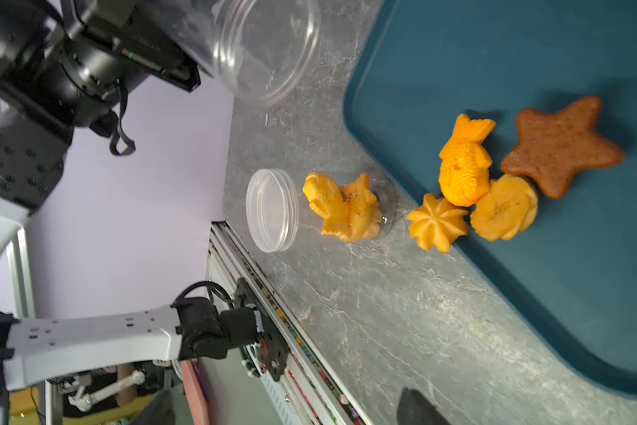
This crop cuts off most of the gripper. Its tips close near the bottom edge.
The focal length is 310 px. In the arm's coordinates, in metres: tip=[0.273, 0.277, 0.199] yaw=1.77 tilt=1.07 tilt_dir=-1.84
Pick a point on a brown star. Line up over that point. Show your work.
Brown star: at (560, 147)
Spot straight below the gripper: (535, 317)
Offset right in the image ≈ 0.012 m
Offset up in the image ≈ 0.093 m
Image right, in the arm's axes = (cos(yaw), sin(yaw)) = (cos(1.77), sin(1.77)) = (-0.198, 0.980)
Image up, in the arm's axes = (-sin(yaw), cos(yaw)) = (-0.980, -0.198)
Move = offset right × image right + offset up × image up = 0.012 × (-0.198, 0.980) + 0.093 × (-0.980, -0.198) = (-0.094, -0.007) m
Goal = tip + move = (0.273, 0.277) + (-0.094, -0.007) = (0.179, 0.270) m
Distance to move = √((-0.094)² + (-0.007)²) = 0.094 m
Lined up before moving (within 0.02 m)? 0.094 ≥ 0.02, so no
